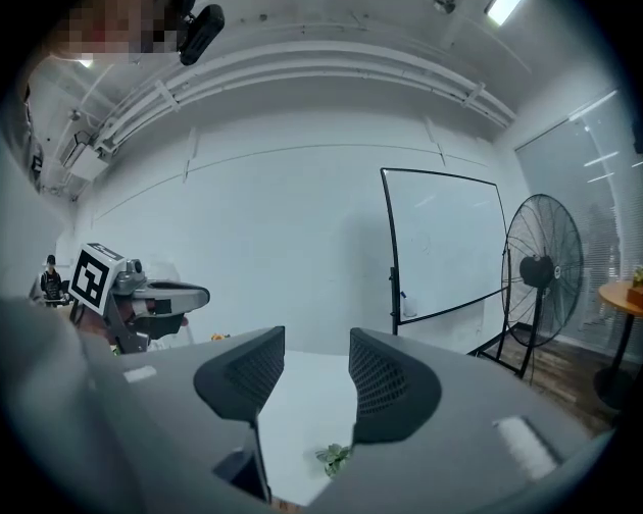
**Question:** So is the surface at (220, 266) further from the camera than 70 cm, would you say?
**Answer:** yes

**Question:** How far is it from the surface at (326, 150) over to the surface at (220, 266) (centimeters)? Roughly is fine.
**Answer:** 123 cm

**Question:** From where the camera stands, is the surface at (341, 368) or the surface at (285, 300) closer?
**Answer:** the surface at (341, 368)

